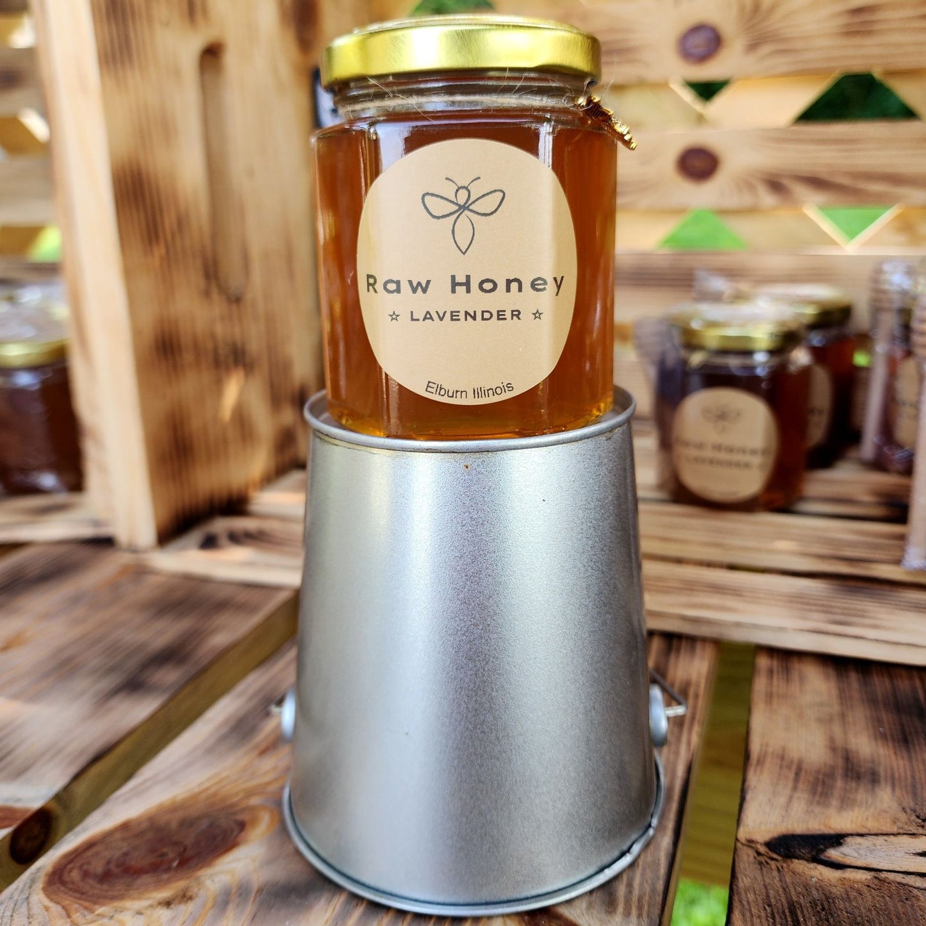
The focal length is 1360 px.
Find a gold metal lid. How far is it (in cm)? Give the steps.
Location: (460, 47)
Endpoints: (324, 50), (599, 45)
Size in pixels = sqrt((599 - 324)^2 + (50 - 45)^2) = 275 px
Actual size: about 6.2 cm
Distance = focal length * actual size / size in pixels = 1360 * 6.2 / 275 = 30.7 cm
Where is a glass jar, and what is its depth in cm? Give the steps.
Location: (466, 227)
Endpoints: (466, 16), (470, 434)
Size in pixels = sqrt((470 - 466)^2 + (434 - 16)^2) = 418 px
Actual size: about 9.9 cm
Distance = focal length * actual size / size in pixels = 1360 * 9.9 / 418 = 32.2 cm
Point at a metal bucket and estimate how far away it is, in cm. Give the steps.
Location: (473, 668)
Endpoints: (470, 912), (477, 441)
Size in pixels = sqrt((477 - 470)^2 + (912 - 441)^2) = 471 px
Actual size: about 11.8 cm
Distance = focal length * actual size / size in pixels = 1360 * 11.8 / 471 = 34.1 cm
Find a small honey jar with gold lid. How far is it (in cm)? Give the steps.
Location: (734, 407)
Endpoints: (734, 305), (734, 509)
Size in pixels = 509 - 305 = 204 px
Actual size: about 8.3 cm
Distance = focal length * actual size / size in pixels = 1360 * 8.3 / 204 = 55.3 cm
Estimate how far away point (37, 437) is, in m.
0.60
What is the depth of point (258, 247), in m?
0.60
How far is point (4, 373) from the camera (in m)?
0.59
